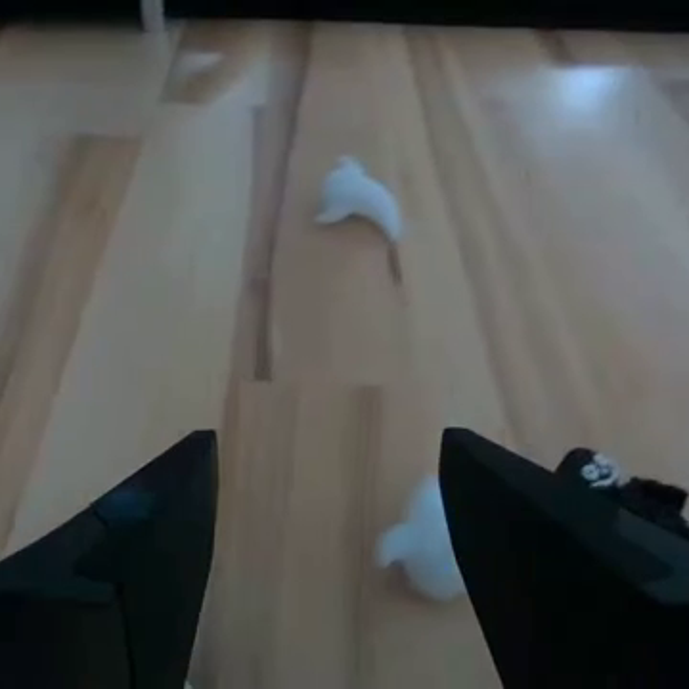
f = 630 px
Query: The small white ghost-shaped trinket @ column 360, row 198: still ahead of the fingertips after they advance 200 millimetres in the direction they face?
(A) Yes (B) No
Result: (B)
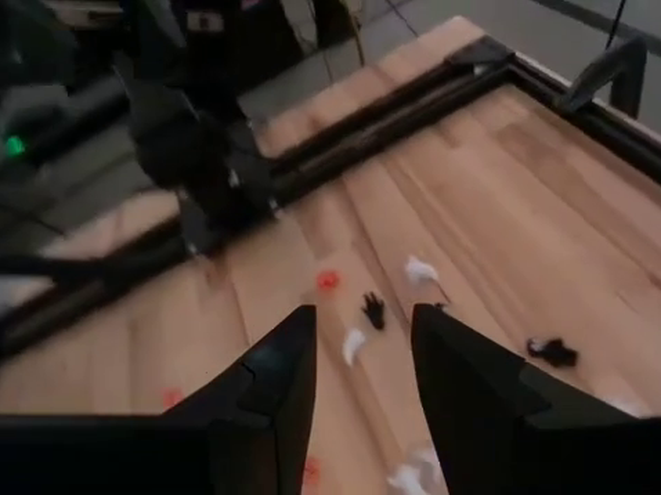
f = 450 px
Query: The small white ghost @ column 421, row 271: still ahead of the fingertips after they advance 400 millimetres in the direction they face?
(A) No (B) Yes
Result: (A)
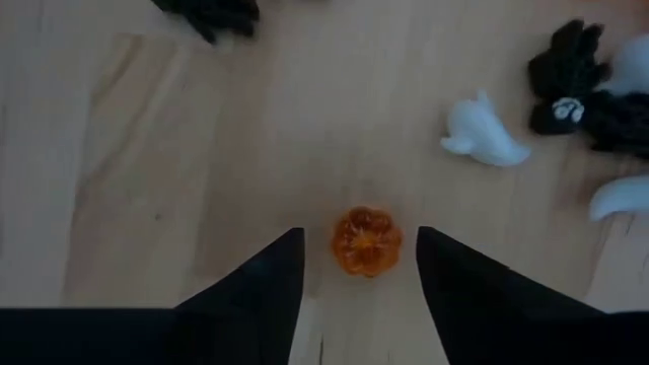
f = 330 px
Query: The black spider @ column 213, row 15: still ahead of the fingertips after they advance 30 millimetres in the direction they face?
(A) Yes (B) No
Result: (B)
